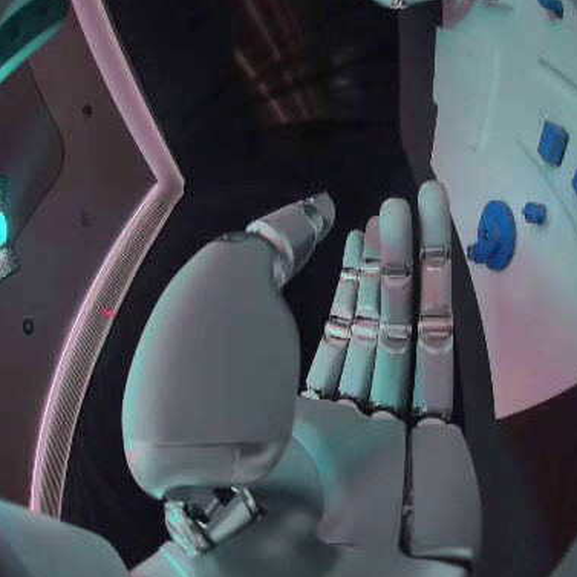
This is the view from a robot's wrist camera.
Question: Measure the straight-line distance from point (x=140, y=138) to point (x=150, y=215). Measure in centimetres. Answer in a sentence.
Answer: The straight-line distance between point (x=140, y=138) and point (x=150, y=215) is 47.8 centimetres.

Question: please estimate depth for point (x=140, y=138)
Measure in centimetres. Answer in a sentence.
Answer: Along the camera's viewing axis, point (x=140, y=138) is 113.9 centimetres out.

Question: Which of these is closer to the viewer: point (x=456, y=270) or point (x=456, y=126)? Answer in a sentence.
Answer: Checking point (x=456, y=270) against point (x=456, y=126), the one with less depth is point (x=456, y=126).

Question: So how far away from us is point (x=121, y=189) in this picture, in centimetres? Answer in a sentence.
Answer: Measured from the camera, point (x=121, y=189) is 113.1 centimetres away.

